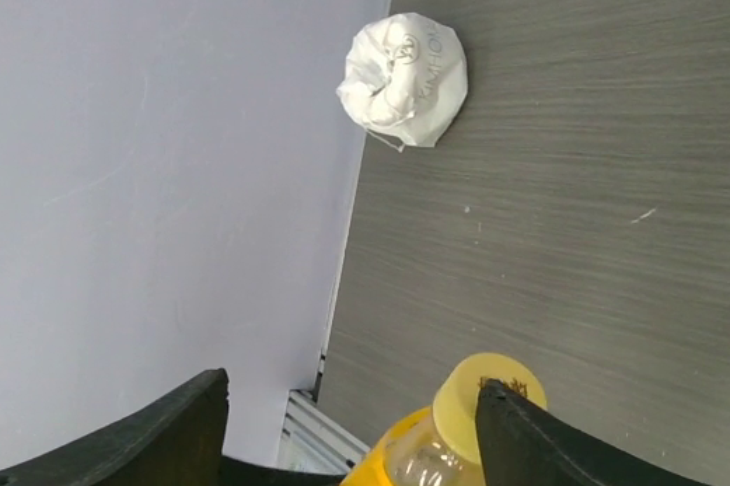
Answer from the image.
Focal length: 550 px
So in this frame, is the yellow cap near (456, 402) off to the right or the left of the gripper?
right

moving the gripper 20 mm forward: do the fingertips end up past the yellow cap near (456, 402)?
yes

